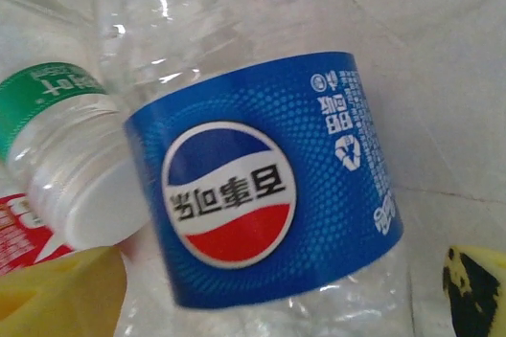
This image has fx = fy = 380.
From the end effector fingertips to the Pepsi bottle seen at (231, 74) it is 5.1 centimeters.
